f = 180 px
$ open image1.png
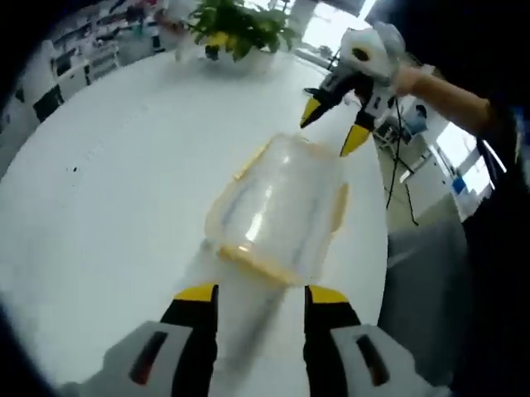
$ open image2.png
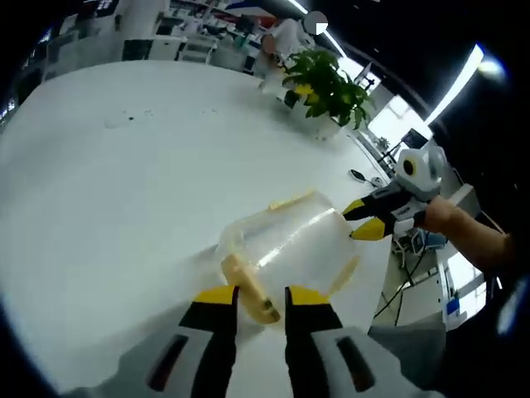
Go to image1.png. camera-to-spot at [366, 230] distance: 27.9 centimetres
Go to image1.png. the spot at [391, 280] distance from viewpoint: 25.2 centimetres
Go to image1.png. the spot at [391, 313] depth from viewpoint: 20.7 centimetres
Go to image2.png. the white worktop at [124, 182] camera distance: 17.4 centimetres
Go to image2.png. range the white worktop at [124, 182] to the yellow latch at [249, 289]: 20.1 centimetres
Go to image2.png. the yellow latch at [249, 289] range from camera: 11.7 centimetres
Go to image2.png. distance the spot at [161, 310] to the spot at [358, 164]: 95.9 centimetres
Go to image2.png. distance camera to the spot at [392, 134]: 377.6 centimetres
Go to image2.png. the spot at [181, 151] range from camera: 25.4 centimetres
